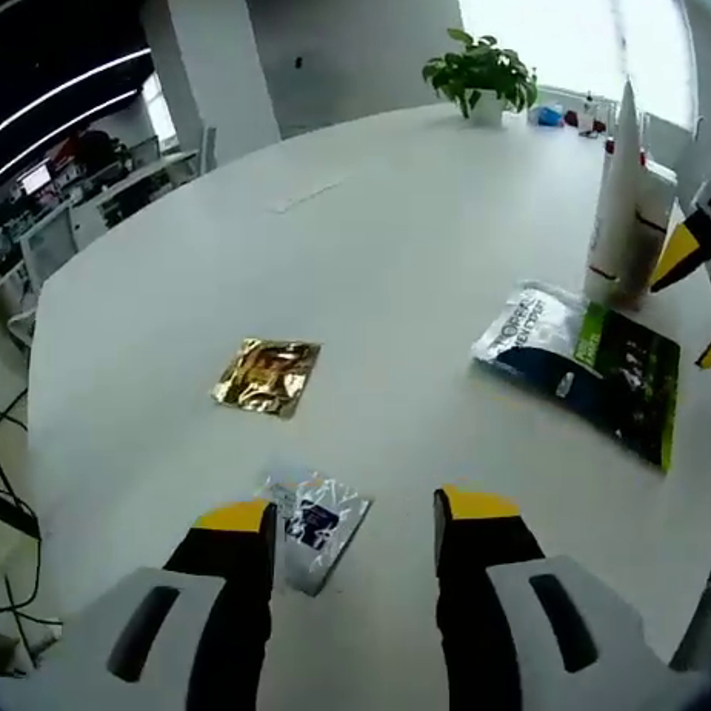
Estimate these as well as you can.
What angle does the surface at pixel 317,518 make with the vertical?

approximately 89°

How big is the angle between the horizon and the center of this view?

approximately 47°

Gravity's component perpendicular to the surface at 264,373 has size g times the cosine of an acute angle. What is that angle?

approximately 1°

